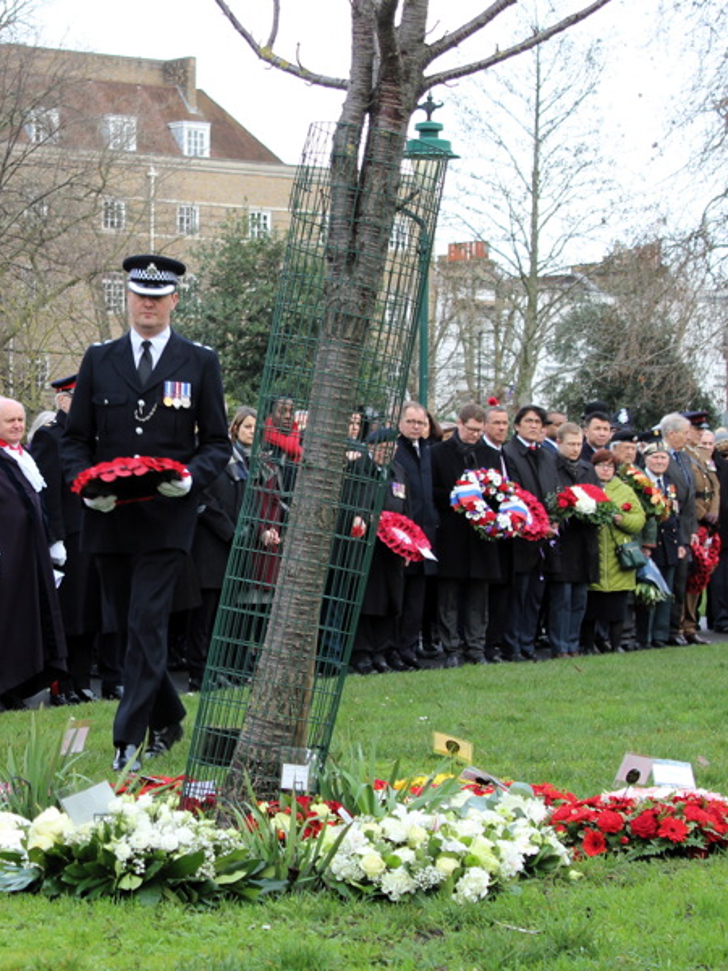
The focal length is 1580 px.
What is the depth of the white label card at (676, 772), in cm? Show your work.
Edge pixels: (651, 772), (694, 775)
Real size: about 18.8 cm
Size in pixels = sqrt((694 - 651)^2 + (775 - 772)^2) = 43 px
Depth = focal length * real size / size in pixels = 1580 * 18.8 / 43 = 690.8 cm
